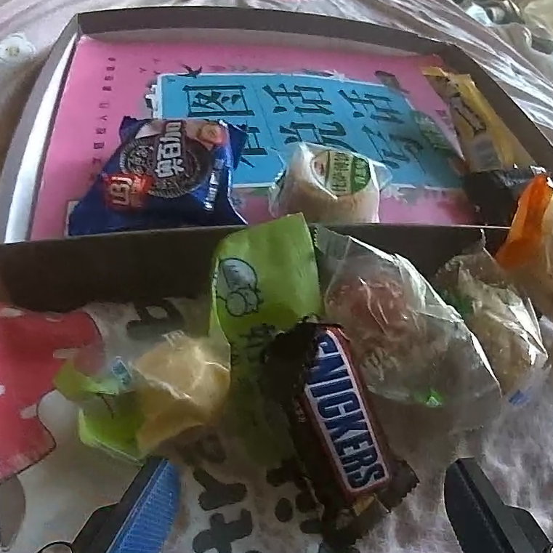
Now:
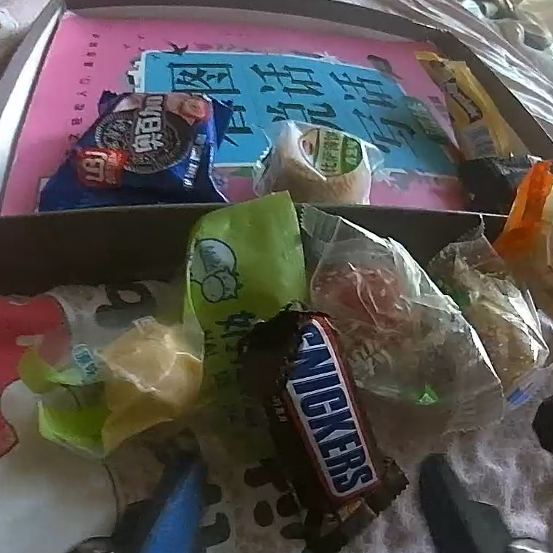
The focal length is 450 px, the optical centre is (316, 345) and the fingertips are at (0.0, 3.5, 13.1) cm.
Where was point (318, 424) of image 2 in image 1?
[333, 425]
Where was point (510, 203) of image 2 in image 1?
[512, 215]
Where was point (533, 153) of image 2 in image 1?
[537, 163]
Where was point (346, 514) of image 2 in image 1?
[360, 510]
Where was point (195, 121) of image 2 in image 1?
[213, 147]
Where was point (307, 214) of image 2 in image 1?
[319, 234]
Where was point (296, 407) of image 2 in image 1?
[313, 409]
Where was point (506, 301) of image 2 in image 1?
[507, 310]
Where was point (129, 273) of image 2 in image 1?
[157, 291]
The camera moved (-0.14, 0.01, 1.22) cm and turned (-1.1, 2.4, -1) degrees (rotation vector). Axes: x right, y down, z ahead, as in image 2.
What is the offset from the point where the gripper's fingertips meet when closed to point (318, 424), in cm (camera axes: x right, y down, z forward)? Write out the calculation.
Same point in image 1: (333, 425)
Lens distortion: small
Corrected for the turn = (333, 425) rotated by (1.1, -2.4, 1) degrees = (313, 416)
Parallax in y = 416 - 424 = -8 px, too small to triangulate
Depth by eye: about 11.5 cm
Right of the camera = (x - centre x) * depth / focal length = (318 - 316) * 11.5 / 450 = 0.1 cm
Down from the camera = (y - centre y) * depth / focal length = (424 - 345) * 11.5 / 450 = 2.0 cm
Offset = (right, down, depth) - fingertips = (0.1, 2.0, 11.5) - (0.0, 3.5, 13.1) = (0.1, -1.5, -1.6) cm
Between the fingers? no
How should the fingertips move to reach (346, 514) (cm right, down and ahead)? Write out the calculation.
Same point in image 1: (360, 510)
Lens distortion: small
Corrected for the turn = (360, 510) rotated by (1.1, -2.4, 1) degrees = (338, 500)
Parallax in y = 500 - 514 = -14 px
Pixels from centre = 500 - 345 = 155 px
Depth = (focal length * move down - pixels from centre * move ahead) / parallax = (450 * 0.01 - 155 * 1.22) / (-14) = (4.5 - 189.1) / (-14) = -184.6 / (-14) = 13.2 cm
Right of the camera: about 0.9 cm
Down from the camera: about 5.2 cm
Offset = (right, down, depth) - fingertips = (0.9, 5.2, 13.2) - (0.0, 3.5, 13.1) = (0.9, 1.7, 0.1) cm
Between the fingers? maybe
